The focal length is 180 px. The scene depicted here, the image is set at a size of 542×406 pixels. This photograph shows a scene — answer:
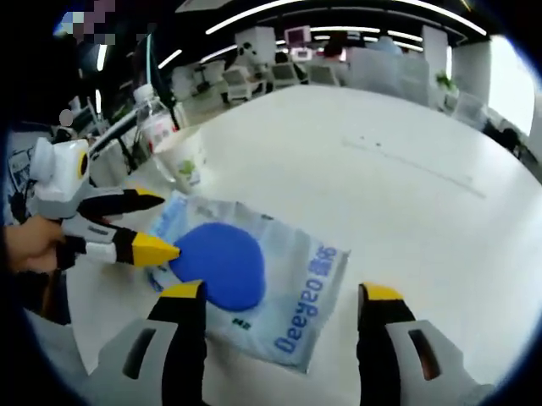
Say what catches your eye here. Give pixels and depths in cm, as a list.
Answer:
- cup (185, 161): 20.1 cm
- bag (296, 296): 11.6 cm

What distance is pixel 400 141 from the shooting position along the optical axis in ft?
0.902

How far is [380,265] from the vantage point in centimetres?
13.3

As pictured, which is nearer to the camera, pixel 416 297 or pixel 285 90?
pixel 416 297

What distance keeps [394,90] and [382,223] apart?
893 mm

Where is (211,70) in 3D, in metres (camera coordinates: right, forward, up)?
(-1.900, 3.696, 3.800)

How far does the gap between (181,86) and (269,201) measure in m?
5.496

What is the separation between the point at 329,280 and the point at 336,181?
134 millimetres

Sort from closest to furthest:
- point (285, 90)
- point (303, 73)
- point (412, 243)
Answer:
point (412, 243)
point (285, 90)
point (303, 73)

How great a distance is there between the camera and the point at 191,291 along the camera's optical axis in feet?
0.287

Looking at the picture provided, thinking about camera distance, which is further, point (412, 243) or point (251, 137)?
point (251, 137)

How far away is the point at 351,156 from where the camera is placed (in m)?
0.252

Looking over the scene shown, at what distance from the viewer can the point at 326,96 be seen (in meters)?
0.543

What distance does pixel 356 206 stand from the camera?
183mm

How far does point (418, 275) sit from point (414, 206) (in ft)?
0.288

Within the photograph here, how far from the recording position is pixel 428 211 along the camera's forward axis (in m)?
0.160

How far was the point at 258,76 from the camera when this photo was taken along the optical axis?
94.57 inches

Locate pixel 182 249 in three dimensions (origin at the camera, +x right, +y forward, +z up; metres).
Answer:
(-0.098, 0.160, -0.043)
